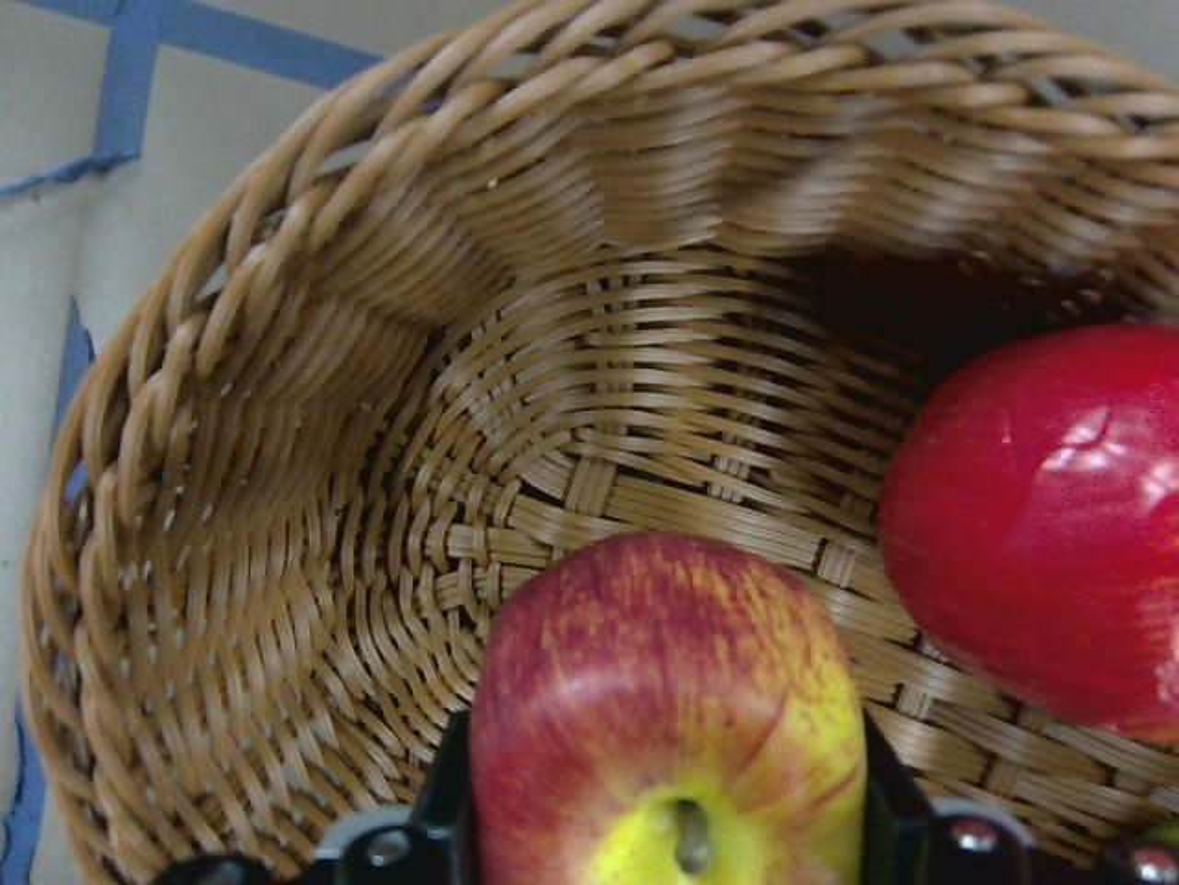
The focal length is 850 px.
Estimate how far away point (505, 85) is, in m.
0.127
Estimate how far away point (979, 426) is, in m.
0.157
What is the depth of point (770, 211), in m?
0.172
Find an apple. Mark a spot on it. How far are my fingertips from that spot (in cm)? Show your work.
Where the fingertips would meet: at (658, 757), depth: about 16.0 cm
Apple: at (669, 718), depth: about 12.6 cm
Forward = object depth - fingertip depth = 12.6 - 16.0 = -3.4 cm
Right of the fingertips: about -0.1 cm
Down from the fingertips: about -1.8 cm
Total distance = sqrt(forward^2 + right^2 + down^2) = sqrt((-3.4)^2 + (-0.1)^2 + (-1.8)^2) = 3.8 cm
